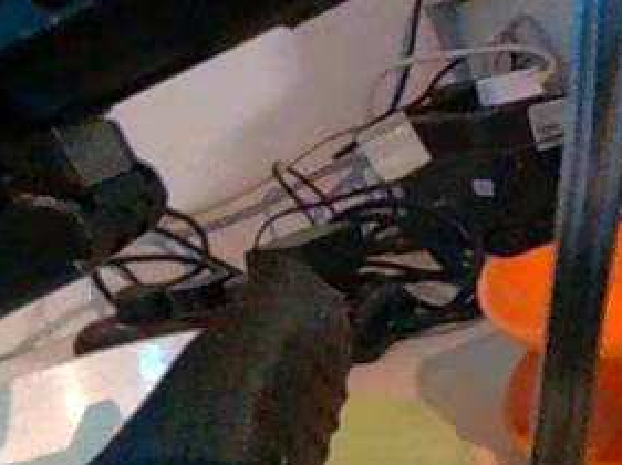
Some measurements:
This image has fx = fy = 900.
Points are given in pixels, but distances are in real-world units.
Between pixel (54, 249) and pixel (612, 204), how far is it?
Around 6.1 cm
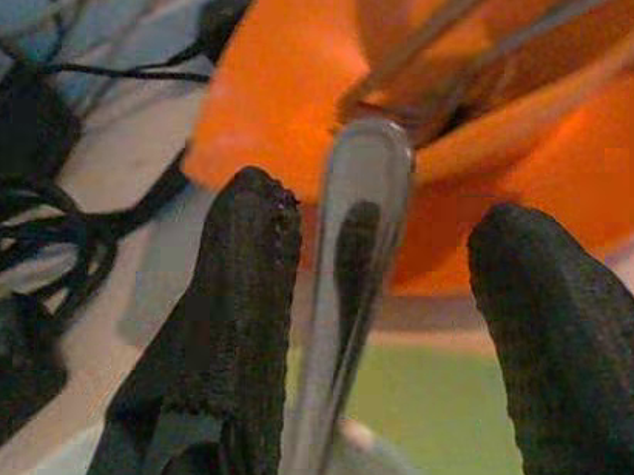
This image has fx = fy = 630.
Between pixel (404, 188) and the metal spoon handle @ (357, 215), how far is it?
Around 1.0 cm
